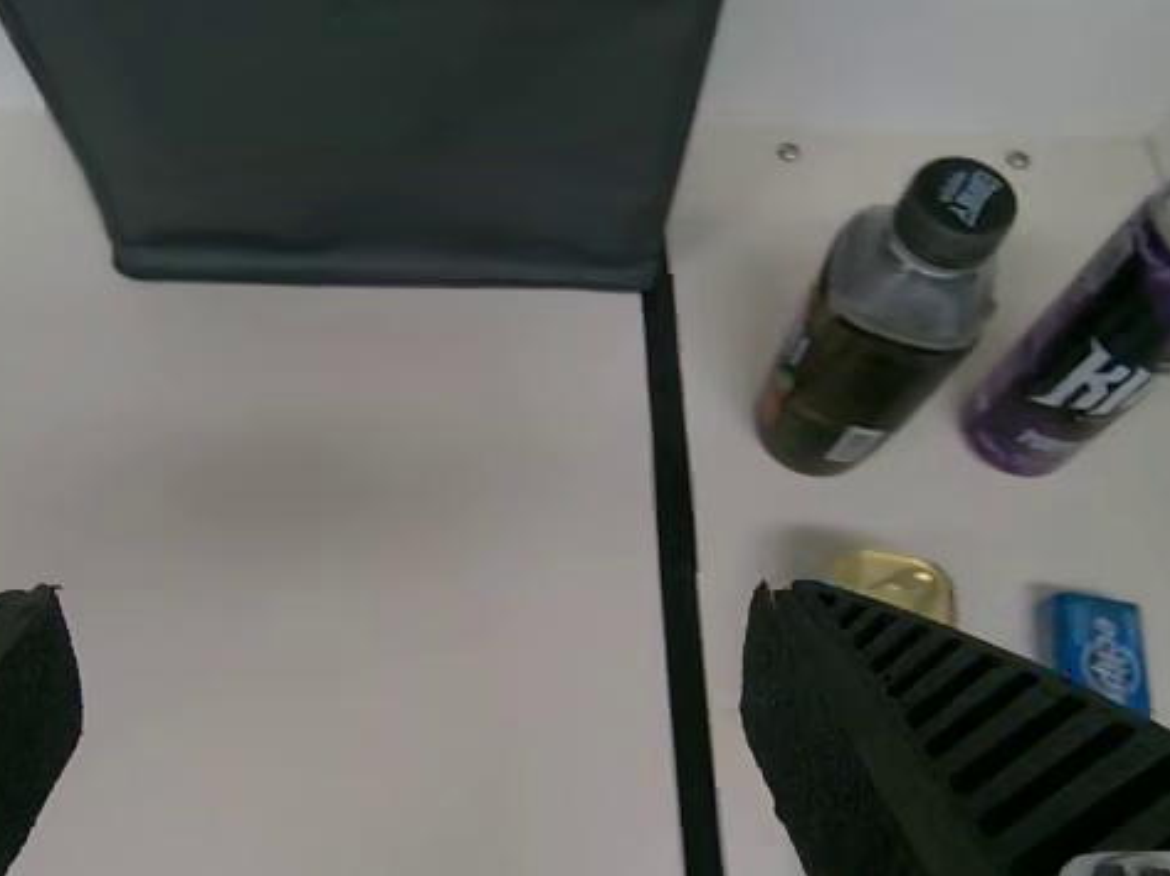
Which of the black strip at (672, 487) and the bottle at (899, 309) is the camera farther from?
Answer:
The black strip
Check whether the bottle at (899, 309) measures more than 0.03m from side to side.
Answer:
Yes
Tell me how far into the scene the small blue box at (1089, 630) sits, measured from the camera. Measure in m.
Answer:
0.434m
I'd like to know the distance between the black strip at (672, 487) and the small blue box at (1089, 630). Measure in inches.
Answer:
7.8in
